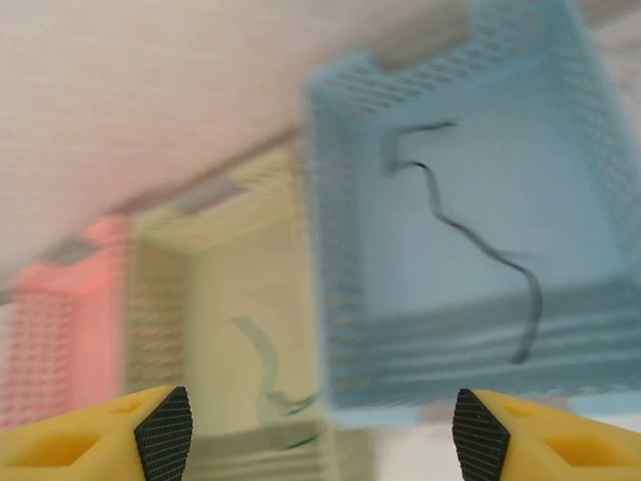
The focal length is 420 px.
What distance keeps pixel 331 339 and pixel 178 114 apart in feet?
0.90

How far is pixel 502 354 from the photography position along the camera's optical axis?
30.3cm

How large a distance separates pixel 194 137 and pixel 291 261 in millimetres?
172

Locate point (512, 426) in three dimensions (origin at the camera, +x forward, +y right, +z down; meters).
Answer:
(0.071, 0.033, 0.032)

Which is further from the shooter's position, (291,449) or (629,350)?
(291,449)

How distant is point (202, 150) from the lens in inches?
18.75

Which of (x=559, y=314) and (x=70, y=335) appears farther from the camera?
(x=70, y=335)

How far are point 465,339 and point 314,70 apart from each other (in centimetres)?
26.2

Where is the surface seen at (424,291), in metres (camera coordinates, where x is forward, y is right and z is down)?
(0.346, 0.086, 0.043)

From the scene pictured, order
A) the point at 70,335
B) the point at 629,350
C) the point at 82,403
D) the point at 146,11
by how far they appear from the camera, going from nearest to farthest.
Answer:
1. the point at 629,350
2. the point at 146,11
3. the point at 82,403
4. the point at 70,335

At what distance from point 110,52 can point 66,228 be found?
0.33 meters

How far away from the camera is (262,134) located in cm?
46.6

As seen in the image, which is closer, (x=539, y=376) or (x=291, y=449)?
(x=539, y=376)

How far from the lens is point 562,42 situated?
30.6 centimetres

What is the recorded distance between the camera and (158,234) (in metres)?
0.46

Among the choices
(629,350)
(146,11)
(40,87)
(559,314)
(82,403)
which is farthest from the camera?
(82,403)

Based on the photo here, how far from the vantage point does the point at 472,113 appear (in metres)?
0.38

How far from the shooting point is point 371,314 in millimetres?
361

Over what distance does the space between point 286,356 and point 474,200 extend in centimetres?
21.9

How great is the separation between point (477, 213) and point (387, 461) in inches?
8.31

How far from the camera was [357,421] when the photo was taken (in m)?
0.26

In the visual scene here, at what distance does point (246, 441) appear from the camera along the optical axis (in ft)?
1.26

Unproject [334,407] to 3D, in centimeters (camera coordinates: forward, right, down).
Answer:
(27.2, 0.9, 11.0)
